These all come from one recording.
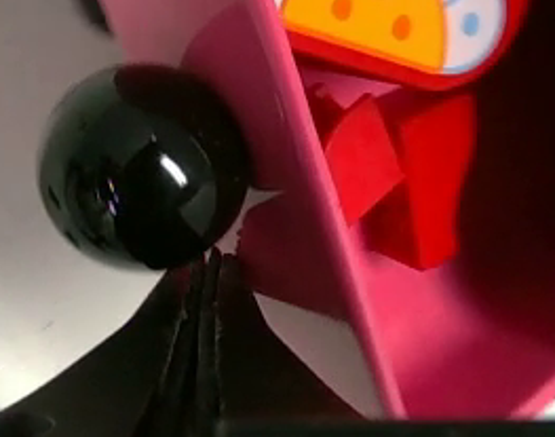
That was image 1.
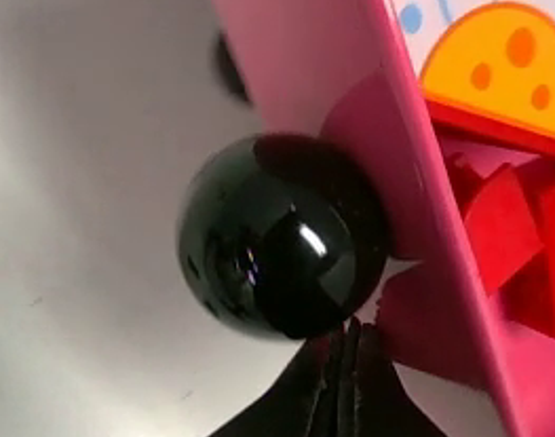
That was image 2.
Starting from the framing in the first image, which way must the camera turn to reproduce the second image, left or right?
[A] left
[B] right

A

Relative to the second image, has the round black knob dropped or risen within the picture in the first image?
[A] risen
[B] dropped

A

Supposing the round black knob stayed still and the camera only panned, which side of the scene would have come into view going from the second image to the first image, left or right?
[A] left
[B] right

B

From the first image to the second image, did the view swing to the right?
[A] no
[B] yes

A

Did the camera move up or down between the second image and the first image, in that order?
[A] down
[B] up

A

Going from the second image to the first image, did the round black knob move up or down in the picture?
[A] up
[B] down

A

